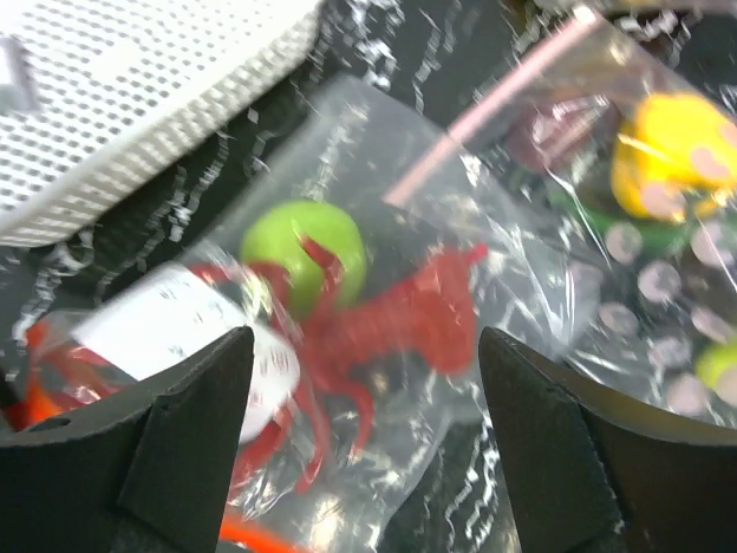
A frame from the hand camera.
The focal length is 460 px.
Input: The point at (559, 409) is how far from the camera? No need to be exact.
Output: ~88 mm
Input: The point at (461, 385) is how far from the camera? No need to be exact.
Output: ~336 mm
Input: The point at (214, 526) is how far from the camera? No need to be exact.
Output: ~112 mm
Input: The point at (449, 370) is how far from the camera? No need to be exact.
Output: ~337 mm
